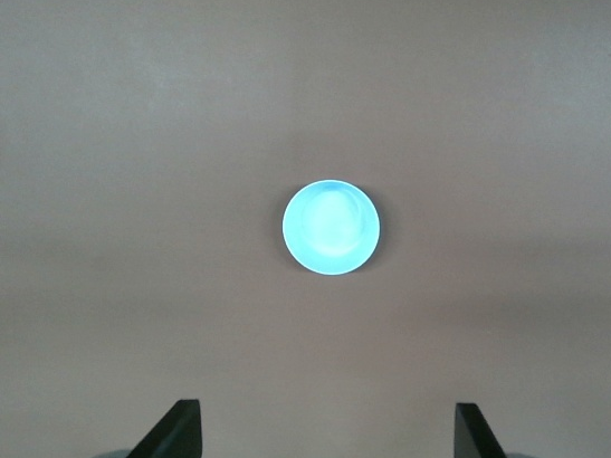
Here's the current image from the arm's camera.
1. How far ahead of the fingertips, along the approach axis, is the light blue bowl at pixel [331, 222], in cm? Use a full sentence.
The along-axis distance from the fingertips to the light blue bowl at pixel [331, 222] works out to 42.6 cm.
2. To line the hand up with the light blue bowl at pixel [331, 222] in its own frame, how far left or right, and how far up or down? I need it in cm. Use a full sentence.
The alignment correction needed for the light blue bowl at pixel [331, 222] in the gripper's own frame is 2.4 cm to the left and 5.4 cm up.
